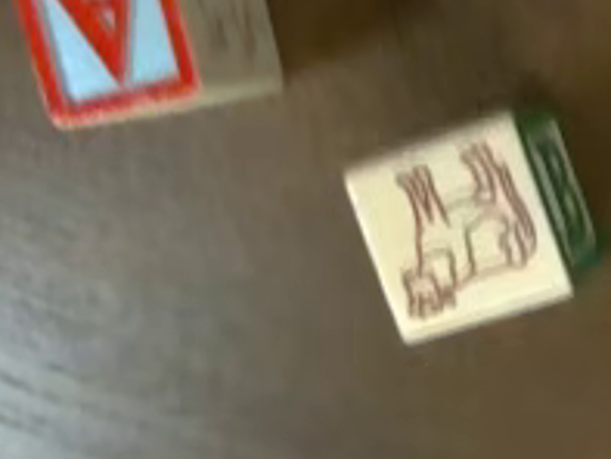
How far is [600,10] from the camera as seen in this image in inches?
6.78

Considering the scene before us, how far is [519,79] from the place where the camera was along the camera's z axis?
0.593 feet

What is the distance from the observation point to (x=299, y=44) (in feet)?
0.65

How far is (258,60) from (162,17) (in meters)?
0.02

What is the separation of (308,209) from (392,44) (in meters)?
0.04

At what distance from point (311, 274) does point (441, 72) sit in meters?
0.05

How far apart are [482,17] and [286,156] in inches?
1.89

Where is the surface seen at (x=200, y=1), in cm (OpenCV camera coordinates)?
(-1.6, -3.8, 17.8)

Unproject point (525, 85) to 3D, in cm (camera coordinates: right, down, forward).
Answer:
(4.0, -2.6, 18.0)

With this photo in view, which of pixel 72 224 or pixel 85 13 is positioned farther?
pixel 72 224

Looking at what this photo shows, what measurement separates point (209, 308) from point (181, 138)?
35 millimetres

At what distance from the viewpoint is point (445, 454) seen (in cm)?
20.1

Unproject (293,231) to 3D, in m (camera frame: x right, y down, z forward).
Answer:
(-0.002, 0.000, 0.207)

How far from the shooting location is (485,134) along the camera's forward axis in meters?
0.15

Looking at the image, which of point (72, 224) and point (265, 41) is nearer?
point (265, 41)

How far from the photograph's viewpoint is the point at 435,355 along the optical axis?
198 mm

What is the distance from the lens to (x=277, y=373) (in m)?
0.21

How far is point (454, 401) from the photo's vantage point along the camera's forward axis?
198 mm

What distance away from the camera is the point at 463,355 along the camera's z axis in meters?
0.20

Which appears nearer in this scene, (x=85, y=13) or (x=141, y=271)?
(x=85, y=13)
